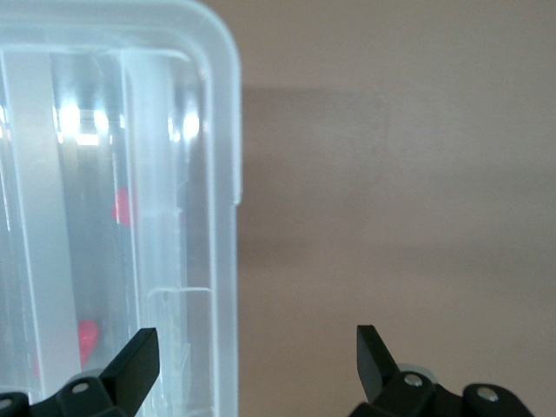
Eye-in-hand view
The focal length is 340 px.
The actual distance between the surface at <326, 294> and the surface at <360, 196> is close to 12 cm.
A string stretched from the surface at <350, 57> to the surface at <402, 188> would measure 15 cm.
Taking depth into account, the surface at <524, 310> and the surface at <539, 182> are 15 cm apart.
Of the surface at <500, 402> and the surface at <402, 188>, the one nearer the lens is the surface at <500, 402>.
